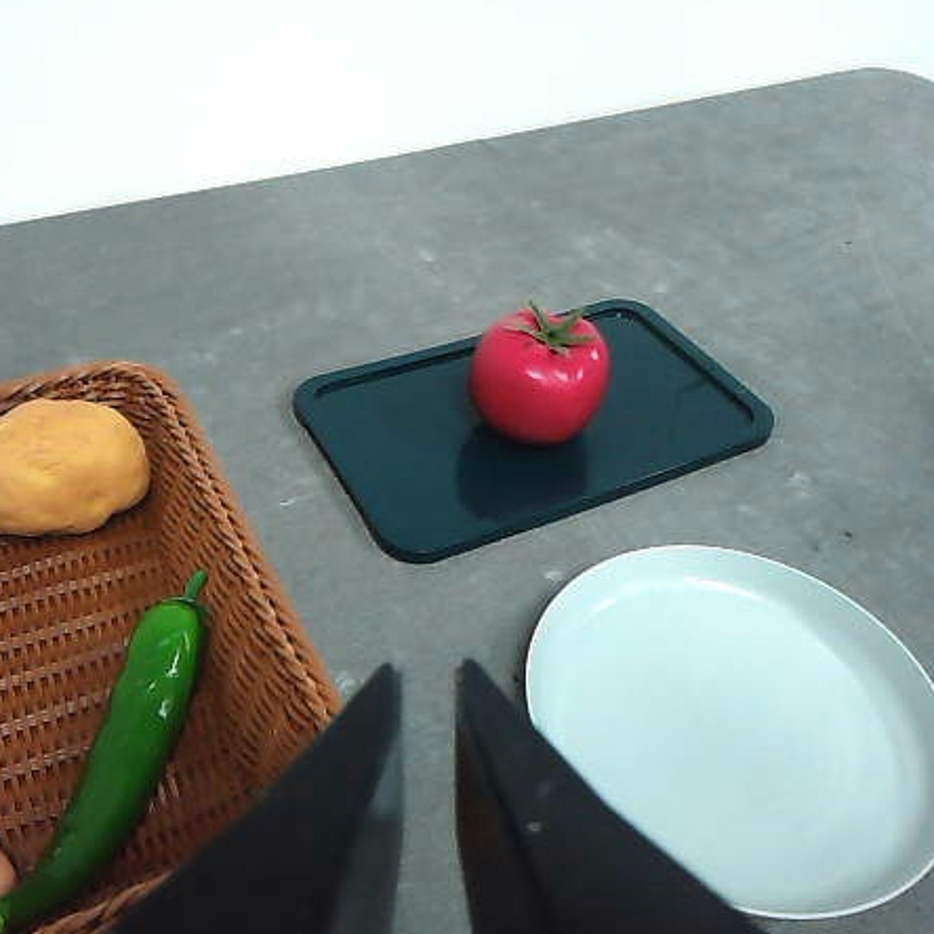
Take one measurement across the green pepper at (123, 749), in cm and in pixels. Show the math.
True size ~ 13.9 cm
Endpoints: (27, 926), (201, 607)
Size in the image = sqrt((201 - 27)**2 + (926 - 607)**2) = 363 px
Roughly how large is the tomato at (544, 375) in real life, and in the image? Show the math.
True size ~ 7.7 cm
Endpoints: (471, 362), (604, 387)
Size in the image = sqrt((604 - 471)**2 + (387 - 362)**2) = 135 px
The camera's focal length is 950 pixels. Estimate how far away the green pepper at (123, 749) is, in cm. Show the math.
Depth = focal length * true size / size in the image = 950 * 13.9 / 363 = 36.4 cm
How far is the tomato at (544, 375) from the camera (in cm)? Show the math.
Depth = focal length * true size / size in the image = 950 * 7.7 / 135 = 54.2 cm
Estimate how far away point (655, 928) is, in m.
0.069
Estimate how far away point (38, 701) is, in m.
0.411
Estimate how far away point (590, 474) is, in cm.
54.9
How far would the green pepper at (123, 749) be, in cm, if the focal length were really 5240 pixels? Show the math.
Depth = focal length * true size / size in the image = 5240 * 13.9 / 363 = 200.7 cm
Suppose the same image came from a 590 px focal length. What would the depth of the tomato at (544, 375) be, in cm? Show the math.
Depth = focal length * true size / size in the image = 590 * 7.7 / 135 = 33.7 cm
